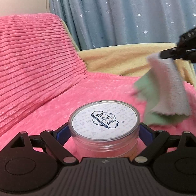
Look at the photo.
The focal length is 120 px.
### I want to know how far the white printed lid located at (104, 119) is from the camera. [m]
0.130 metres

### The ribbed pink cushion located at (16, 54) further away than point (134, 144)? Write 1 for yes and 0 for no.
1

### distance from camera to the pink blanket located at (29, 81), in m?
0.392 metres

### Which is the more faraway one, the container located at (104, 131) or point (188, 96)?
point (188, 96)

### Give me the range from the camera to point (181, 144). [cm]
6.5 centimetres

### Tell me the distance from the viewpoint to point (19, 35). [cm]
36.8 centimetres

